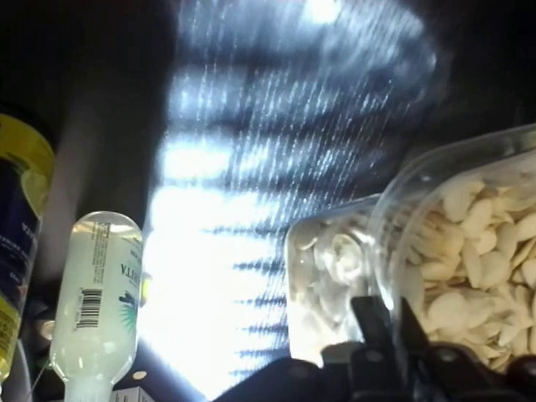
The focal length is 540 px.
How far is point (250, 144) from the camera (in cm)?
33.1
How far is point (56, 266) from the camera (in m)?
0.412
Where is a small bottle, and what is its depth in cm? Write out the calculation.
Position in the image: (93, 345)
Edge pixels: (52, 341), (135, 354)
Size in pixels = √((135 - 52)² + (354 - 341)²) = 84 px
Actual size ≈ 4.8 cm
Depth = focal length × actual size / size in pixels = 540 × 4.8 / 84 = 30.9 cm
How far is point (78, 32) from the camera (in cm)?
26.3
